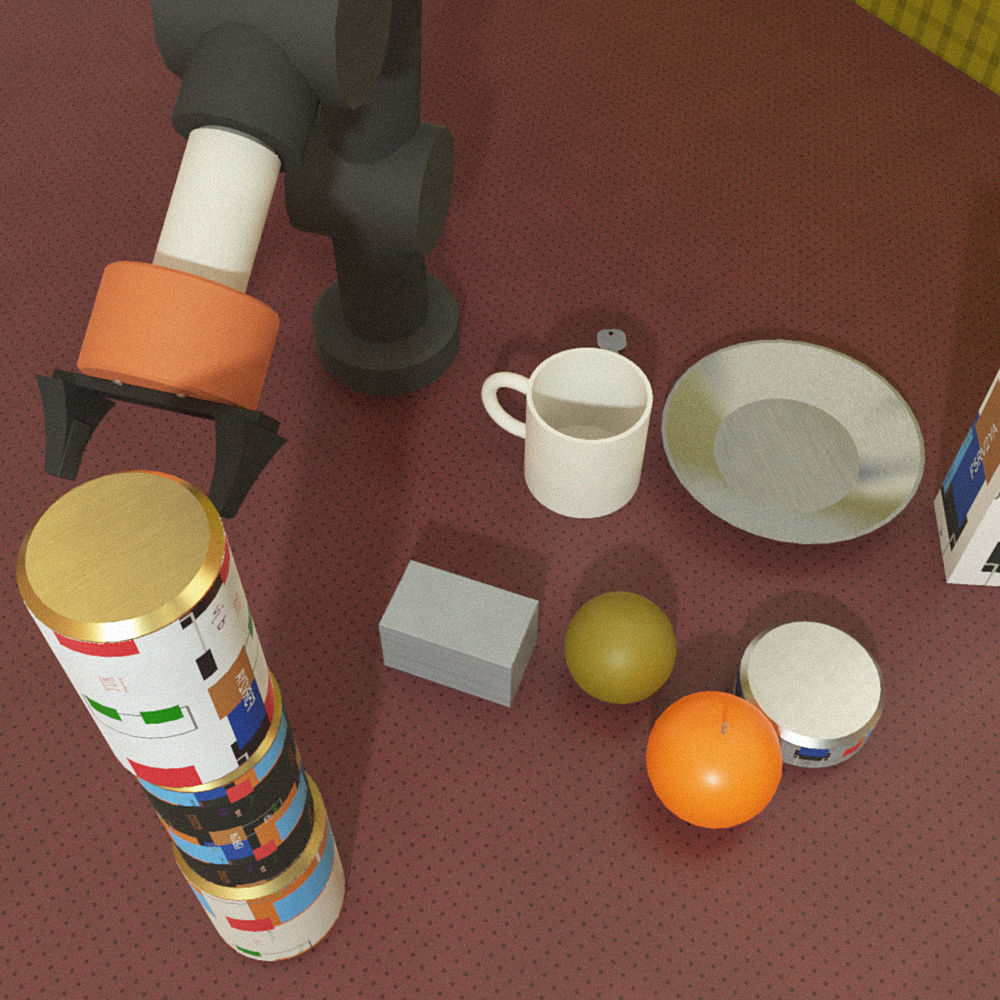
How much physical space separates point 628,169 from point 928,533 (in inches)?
16.21

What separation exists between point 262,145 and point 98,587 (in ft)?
0.850

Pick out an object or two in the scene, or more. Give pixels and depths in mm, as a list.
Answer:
- block (459, 632): 723 mm
- mug (585, 411): 863 mm

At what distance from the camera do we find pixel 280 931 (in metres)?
0.623

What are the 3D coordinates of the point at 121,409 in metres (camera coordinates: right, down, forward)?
(-0.272, -0.065, 0.888)

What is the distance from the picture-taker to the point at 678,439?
850mm

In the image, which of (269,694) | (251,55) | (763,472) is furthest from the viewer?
(763,472)

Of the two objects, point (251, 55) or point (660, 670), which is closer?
point (251, 55)

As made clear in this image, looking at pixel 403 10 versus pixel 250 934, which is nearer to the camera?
pixel 250 934

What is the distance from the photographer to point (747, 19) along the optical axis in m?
1.171

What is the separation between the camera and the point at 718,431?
87.3cm

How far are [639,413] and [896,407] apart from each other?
0.619 feet

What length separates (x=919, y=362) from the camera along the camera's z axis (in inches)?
36.11

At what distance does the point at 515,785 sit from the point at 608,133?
603 millimetres

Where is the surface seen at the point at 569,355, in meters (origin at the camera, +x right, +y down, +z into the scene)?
(0.046, -0.095, 0.814)

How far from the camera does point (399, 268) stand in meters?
0.827

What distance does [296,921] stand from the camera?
24.48 inches

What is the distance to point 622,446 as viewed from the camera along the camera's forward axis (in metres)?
0.779
